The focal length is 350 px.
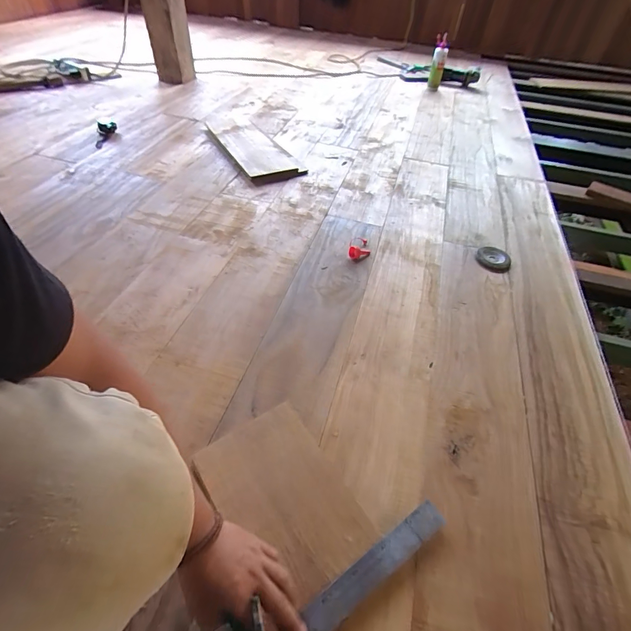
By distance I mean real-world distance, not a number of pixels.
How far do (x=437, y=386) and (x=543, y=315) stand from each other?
0.387m

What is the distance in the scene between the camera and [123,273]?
845 mm

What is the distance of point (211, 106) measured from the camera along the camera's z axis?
5.545 feet

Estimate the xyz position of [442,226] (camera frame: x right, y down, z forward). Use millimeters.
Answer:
(400, -281, 1114)

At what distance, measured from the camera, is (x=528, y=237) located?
1.146 meters

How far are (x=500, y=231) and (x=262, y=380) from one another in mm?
895

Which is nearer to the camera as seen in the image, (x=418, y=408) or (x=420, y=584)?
(x=420, y=584)

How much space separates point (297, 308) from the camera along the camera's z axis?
802 millimetres

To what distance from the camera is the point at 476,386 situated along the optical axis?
2.257ft

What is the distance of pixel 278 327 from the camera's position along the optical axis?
75.9 centimetres

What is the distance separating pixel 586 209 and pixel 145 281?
1720mm

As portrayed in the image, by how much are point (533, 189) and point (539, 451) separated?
3.782ft

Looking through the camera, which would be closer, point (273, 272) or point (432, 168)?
point (273, 272)

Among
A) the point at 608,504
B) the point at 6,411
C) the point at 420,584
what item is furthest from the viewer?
the point at 608,504

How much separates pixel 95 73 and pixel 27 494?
2.411 metres

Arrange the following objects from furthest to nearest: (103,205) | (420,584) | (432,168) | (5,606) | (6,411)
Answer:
(432,168) → (103,205) → (420,584) → (6,411) → (5,606)

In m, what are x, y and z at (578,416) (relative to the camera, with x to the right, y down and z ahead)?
(0.498, 0.192, 0.669)

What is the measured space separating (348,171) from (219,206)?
1.692 feet

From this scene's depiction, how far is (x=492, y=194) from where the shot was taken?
1.334 meters

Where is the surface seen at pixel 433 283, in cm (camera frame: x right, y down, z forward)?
(30.3, -8.2, 90.8)

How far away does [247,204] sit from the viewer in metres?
1.088

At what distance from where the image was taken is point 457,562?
48.9 centimetres

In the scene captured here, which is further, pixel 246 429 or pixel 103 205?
pixel 103 205
